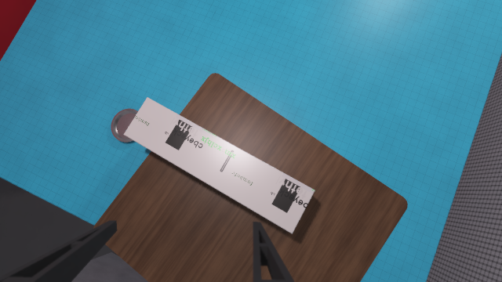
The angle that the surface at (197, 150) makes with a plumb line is 90°.
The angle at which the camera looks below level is 79°.
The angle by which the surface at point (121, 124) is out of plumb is 89°.
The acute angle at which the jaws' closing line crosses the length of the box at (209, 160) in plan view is 29°.
